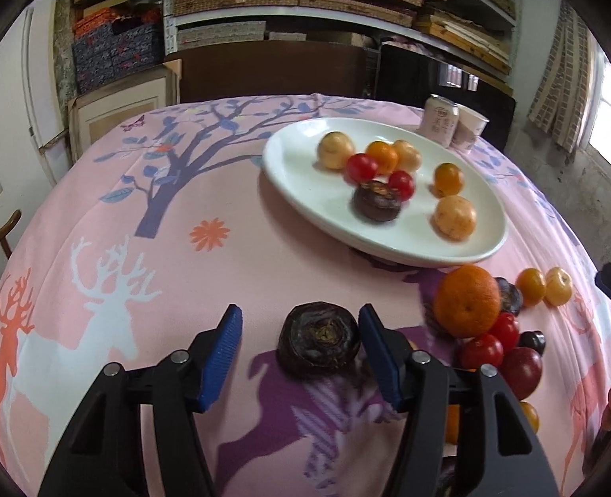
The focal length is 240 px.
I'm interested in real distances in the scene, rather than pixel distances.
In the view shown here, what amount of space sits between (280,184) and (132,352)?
150 mm

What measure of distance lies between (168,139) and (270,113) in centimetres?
17.6

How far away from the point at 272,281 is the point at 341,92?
3.553 ft

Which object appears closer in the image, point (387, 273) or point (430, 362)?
point (430, 362)

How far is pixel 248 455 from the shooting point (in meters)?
0.086

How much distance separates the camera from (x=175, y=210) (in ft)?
0.639

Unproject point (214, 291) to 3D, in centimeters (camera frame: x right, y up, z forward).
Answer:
(-5.8, -2.8, 14.8)

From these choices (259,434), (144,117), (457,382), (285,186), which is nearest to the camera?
(457,382)

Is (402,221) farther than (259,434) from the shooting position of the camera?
Yes

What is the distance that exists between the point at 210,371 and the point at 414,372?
0.233 feet

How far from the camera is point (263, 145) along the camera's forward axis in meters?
0.278

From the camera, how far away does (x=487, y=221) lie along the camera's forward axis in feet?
0.638

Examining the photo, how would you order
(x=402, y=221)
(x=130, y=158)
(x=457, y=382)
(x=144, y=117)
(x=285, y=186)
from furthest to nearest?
(x=144, y=117) > (x=130, y=158) > (x=402, y=221) > (x=285, y=186) > (x=457, y=382)

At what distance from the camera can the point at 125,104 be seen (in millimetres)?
718

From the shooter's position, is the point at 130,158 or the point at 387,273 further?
the point at 130,158

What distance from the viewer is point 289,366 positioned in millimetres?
120

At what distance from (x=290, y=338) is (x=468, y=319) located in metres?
0.103

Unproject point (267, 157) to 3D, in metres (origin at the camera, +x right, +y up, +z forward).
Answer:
(-0.031, 0.077, 0.194)

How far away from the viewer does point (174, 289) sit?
14.5 cm

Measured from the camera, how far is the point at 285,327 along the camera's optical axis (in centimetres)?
11.4

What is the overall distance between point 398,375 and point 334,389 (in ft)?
0.190

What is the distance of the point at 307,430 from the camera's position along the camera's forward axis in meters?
0.098

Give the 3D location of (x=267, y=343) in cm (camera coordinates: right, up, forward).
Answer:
(-2.1, -5.4, 12.9)
